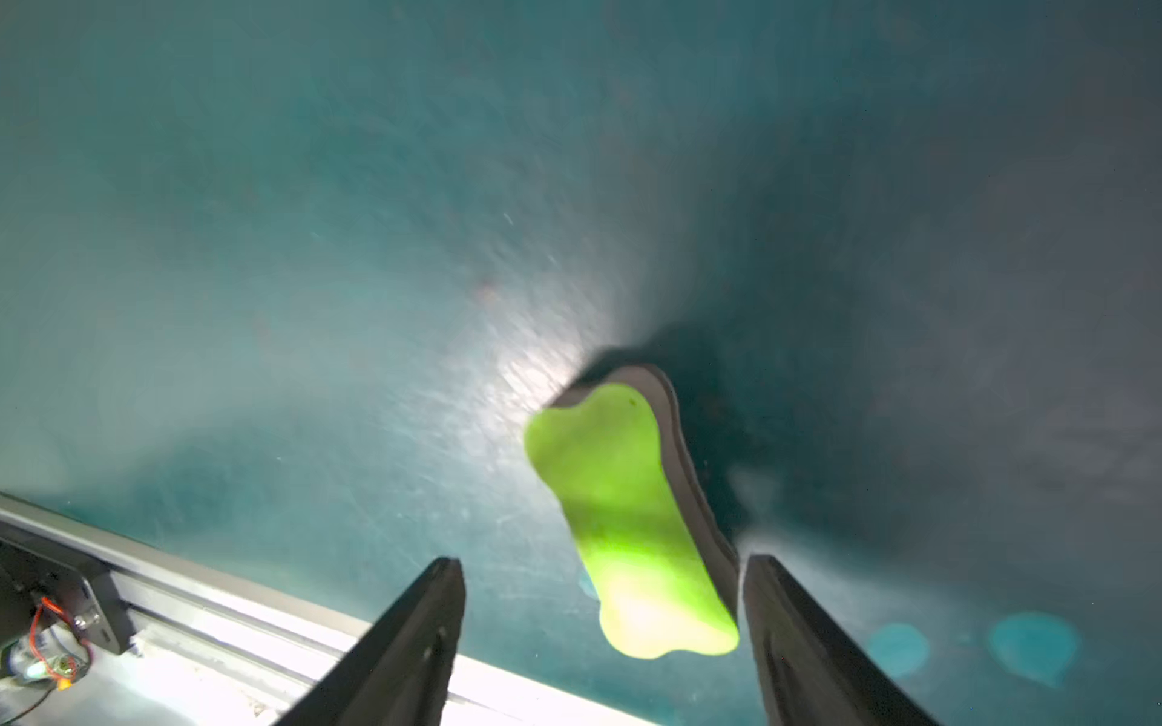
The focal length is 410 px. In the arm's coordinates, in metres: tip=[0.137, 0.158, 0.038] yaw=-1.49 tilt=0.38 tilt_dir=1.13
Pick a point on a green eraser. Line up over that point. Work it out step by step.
Green eraser: at (603, 442)
Going straight down, the gripper lands at: (614, 572)
Offset right in the image ≈ -0.004 m
Offset up in the image ≈ 0.031 m
Image right, in the arm's axes = (cos(yaw), sin(yaw)) = (cos(-1.49), sin(-1.49)) = (0.081, -0.997)
Image up, in the arm's axes = (-sin(yaw), cos(yaw)) = (0.997, 0.081)
Move = offset right × image right + offset up × image up = -0.004 × (0.081, -0.997) + 0.031 × (0.997, 0.081) = (0.031, 0.006) m
Target = tip + move = (0.137, 0.158) + (0.031, 0.006) = (0.168, 0.164) m
Distance to move = √(0.031² + 0.006²) = 0.032 m
Lined up already (within 0.02 m)? 0.032 ≥ 0.02, so no
